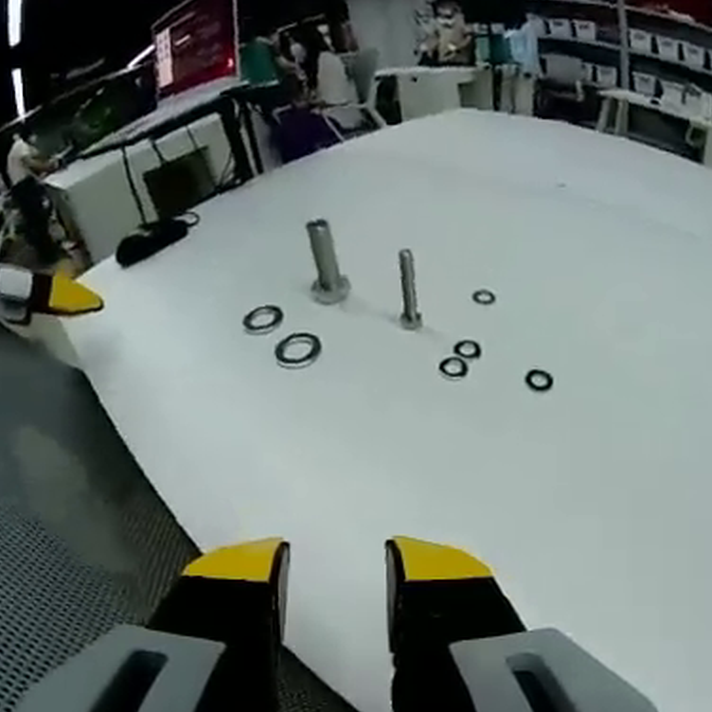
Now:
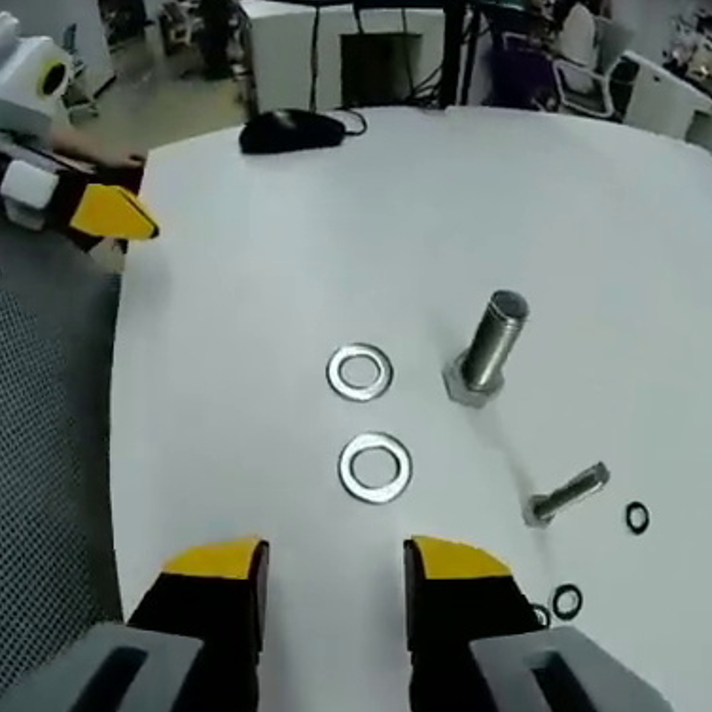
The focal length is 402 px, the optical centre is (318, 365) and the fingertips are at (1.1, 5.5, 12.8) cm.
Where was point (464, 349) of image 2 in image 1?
[319, 284]
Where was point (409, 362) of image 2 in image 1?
[289, 304]
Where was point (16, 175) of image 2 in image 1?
[4, 277]
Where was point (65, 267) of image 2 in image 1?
[43, 354]
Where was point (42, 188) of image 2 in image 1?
[24, 283]
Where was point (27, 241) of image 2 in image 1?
[10, 338]
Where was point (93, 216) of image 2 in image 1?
[63, 297]
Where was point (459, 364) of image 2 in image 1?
[317, 285]
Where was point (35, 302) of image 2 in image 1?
[30, 379]
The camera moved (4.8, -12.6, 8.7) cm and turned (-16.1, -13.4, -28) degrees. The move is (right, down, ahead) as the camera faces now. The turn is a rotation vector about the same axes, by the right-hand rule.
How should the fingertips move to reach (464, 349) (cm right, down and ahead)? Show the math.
Same point in image 1: (319, 284)
Lens distortion: small
Corrected for the turn = (319, 284) rotated by (16.1, 13.4, 28) degrees = (491, 191)
Shift in y = 191 − 349 = -158 px
Pixels from centre = 191 − 365 = -174 px
Depth = (focal length × move down − pixels from centre × move ahead) / shift = (402 × (-12.6) − (-174) × 8.7) / (-158) = (-5065.2 − (-1513.8)) / (-158) = -3551.4 / (-158) = 22.5 cm
Right of the camera ≈ 8.6 cm
Down from the camera ≈ -1.0 cm
From the fingertips = (right, down, depth) − fingertips = (8.6, -1.0, 22.5) − (1.1, 5.5, 12.8) = (7.5, -6.5, 9.7) cm
Is that point where the fingertips would close? no
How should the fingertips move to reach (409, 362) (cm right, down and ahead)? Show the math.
Same point in image 1: (289, 304)
Lens distortion: small
Corrected for the turn = (289, 304) rotated by (16.1, 13.4, 28) degrees = (447, 198)
Shift in y = 198 − 362 = -164 px
Pixels from centre = 198 − 365 = -167 px
Depth = (focal length × move down − pixels from centre × move ahead) / shift = (402 × (-12.6) − (-167) × 8.7) / (-164) = (-5065.2 − (-1452.9)) / (-164) = -3612.3 / (-164) = 22.0 cm
Right of the camera = (x − centre x) × depth / focal length = (409 − 318) × 22.0 / 402 = 5.0 cm
Down from the camera = (y − centre y) × depth / focal length = (362 − 365) × 22.0 / 402 = -0.2 cm
From the fingertips = (right, down, depth) − fingertips = (5.0, -0.2, 22.0) − (1.1, 5.5, 12.8) = (3.9, -5.7, 9.2) cm
Is that point where the fingertips would close? no
